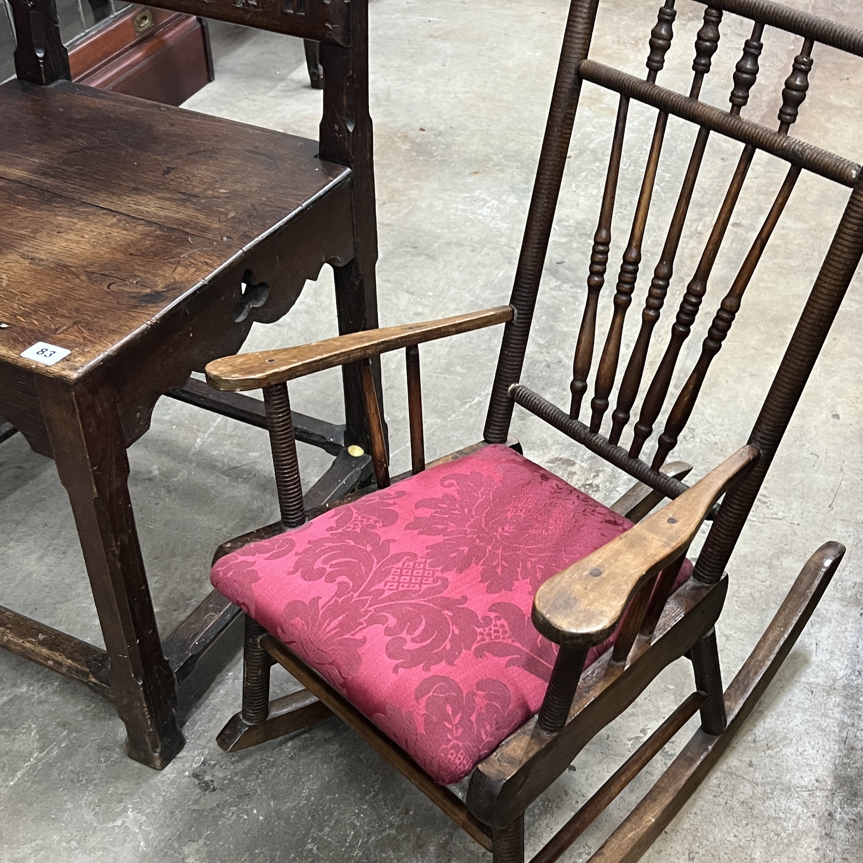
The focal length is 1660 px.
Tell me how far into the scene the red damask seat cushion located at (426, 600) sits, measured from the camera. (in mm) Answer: ~1561 millimeters
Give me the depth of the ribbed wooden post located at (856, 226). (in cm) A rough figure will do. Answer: ~150 centimeters
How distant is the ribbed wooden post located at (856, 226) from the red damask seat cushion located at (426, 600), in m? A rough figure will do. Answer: ~0.52 meters
